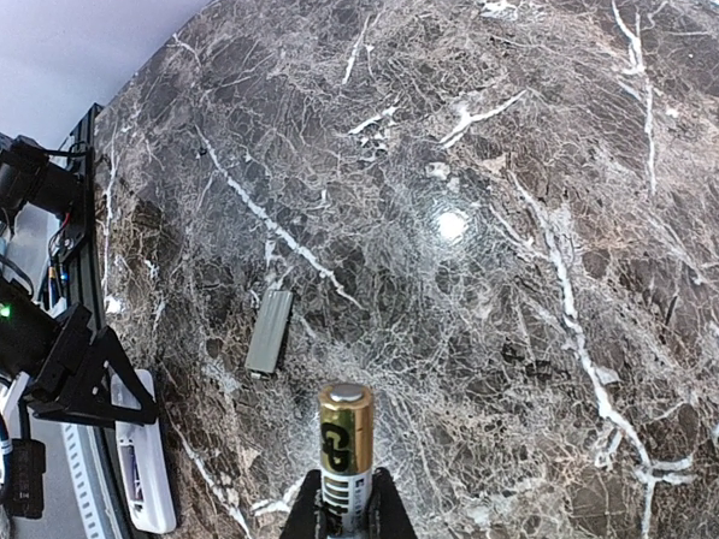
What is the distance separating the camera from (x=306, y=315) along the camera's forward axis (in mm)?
262

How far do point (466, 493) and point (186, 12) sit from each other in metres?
0.68

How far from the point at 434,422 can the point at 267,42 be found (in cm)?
39.0

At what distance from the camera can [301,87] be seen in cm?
33.3

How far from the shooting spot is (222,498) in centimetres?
24.7

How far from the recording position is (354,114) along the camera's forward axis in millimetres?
297

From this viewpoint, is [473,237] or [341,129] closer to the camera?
[473,237]

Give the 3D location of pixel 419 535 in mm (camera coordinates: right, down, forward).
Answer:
(34, 145, 191)

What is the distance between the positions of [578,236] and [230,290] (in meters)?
0.24

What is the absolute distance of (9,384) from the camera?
0.643 feet

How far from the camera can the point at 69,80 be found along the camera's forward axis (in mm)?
511

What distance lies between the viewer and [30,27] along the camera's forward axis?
0.41 metres

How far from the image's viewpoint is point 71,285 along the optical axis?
416mm

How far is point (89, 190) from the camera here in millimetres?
462

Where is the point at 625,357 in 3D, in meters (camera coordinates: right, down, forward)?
(0.135, 0.044, 0.176)

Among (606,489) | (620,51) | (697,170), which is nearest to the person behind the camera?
(606,489)

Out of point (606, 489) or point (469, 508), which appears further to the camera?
point (469, 508)

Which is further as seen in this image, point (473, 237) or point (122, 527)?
point (122, 527)

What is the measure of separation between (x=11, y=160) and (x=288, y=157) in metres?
0.35

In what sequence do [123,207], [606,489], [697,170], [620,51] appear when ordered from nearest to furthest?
[606,489], [697,170], [620,51], [123,207]

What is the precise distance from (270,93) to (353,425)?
1.143ft

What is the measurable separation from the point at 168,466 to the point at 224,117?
319 mm

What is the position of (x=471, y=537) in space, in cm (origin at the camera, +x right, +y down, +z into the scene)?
(6.0, 14.0, 18.0)
